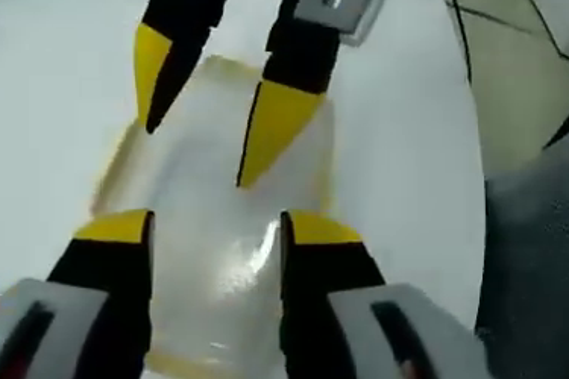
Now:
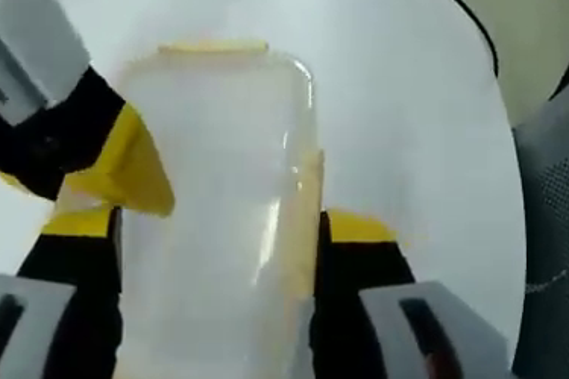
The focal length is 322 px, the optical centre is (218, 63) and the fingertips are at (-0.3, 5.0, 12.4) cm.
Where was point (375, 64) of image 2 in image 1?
[383, 104]
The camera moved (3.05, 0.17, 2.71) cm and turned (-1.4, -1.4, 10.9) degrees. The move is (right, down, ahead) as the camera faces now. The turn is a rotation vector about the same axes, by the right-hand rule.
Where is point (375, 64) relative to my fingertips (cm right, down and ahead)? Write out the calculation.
In image 1: (383, 104)
Lens distortion: too large to triangulate
Depth ≈ 22.9 cm
Right of the camera ≈ 12.2 cm
Down from the camera ≈ 0.1 cm
From the fingertips = (right, down, depth) - fingertips = (12.2, 0.1, 22.9) - (-0.3, 5.0, 12.4) = (12.5, -4.9, 10.5) cm
If I closed now, would that point be between the fingertips? no
